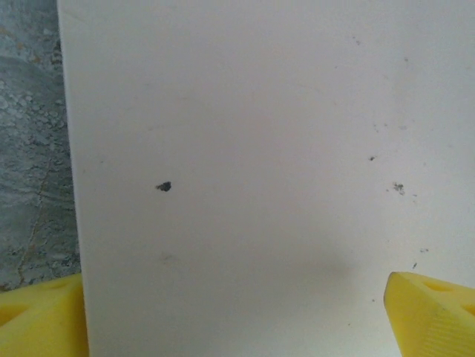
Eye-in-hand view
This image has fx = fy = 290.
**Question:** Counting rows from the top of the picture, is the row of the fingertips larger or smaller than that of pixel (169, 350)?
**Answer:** The row number is smaller for the fingertips.

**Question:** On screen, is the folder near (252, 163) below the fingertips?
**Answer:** No.

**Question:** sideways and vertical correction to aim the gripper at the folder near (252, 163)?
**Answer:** Just 0.2 cm to the right and 3.5 cm up.

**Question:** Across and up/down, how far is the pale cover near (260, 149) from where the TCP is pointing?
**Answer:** I'd say 0.5 cm to the right and 3.9 cm up.

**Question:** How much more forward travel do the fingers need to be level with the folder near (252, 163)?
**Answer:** 1.9 cm more.

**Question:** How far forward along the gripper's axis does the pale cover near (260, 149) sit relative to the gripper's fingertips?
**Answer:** Approx. 2.2 cm.

